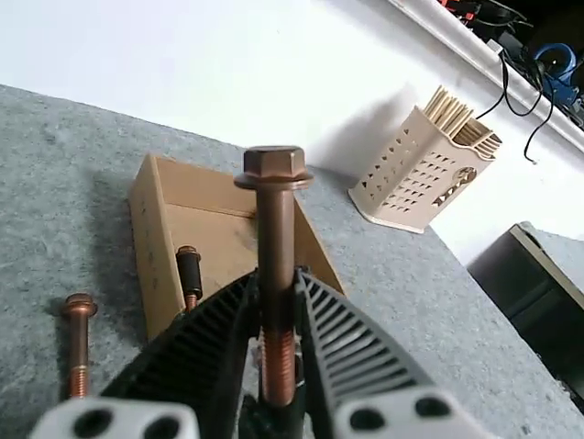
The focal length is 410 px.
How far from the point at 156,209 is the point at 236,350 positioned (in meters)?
0.230

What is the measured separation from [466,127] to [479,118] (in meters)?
0.158

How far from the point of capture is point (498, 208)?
1091mm

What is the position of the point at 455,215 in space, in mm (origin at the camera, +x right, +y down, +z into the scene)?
(397, -10, 1009)

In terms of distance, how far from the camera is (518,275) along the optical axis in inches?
54.10

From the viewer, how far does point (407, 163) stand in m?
0.587

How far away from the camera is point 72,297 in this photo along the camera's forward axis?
10.06 inches

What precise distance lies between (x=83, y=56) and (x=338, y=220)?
361 millimetres

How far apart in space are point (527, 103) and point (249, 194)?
0.579m

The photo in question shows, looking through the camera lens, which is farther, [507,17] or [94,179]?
[507,17]

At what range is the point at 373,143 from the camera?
2.311ft

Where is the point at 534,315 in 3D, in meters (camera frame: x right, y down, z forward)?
(0.782, 0.308, 1.335)

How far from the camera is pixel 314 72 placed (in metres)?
0.550

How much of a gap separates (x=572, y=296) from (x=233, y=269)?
1185 millimetres

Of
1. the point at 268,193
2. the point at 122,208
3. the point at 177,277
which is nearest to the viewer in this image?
the point at 268,193

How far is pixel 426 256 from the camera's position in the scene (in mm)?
658

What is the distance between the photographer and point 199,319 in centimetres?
10.7

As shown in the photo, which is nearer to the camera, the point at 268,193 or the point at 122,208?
the point at 268,193

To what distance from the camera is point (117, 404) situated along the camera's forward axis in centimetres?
7.3

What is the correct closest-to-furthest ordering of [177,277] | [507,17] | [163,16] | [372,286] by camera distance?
[177,277], [163,16], [372,286], [507,17]

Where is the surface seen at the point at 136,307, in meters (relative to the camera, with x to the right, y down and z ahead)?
(-0.110, 0.062, 0.291)

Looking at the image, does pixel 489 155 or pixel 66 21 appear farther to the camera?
pixel 489 155

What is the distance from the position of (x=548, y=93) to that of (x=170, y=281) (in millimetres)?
787
